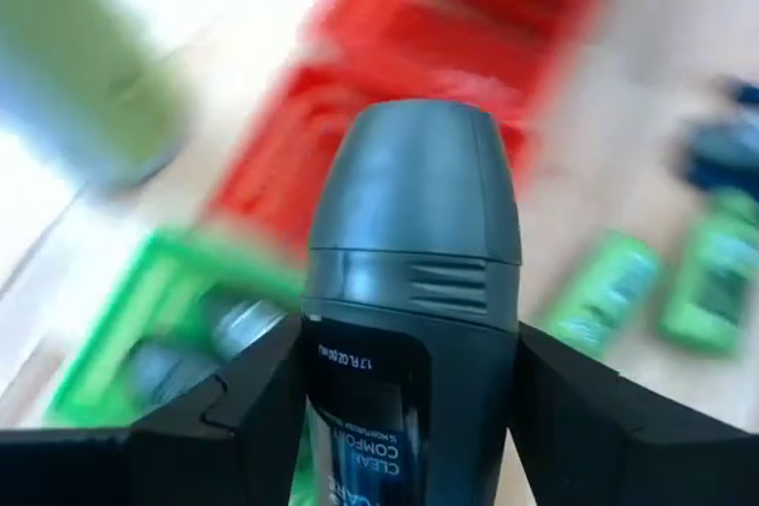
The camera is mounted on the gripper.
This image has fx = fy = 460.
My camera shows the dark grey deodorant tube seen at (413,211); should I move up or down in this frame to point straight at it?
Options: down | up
up
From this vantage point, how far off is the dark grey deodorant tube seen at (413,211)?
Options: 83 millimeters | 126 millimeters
83 millimeters
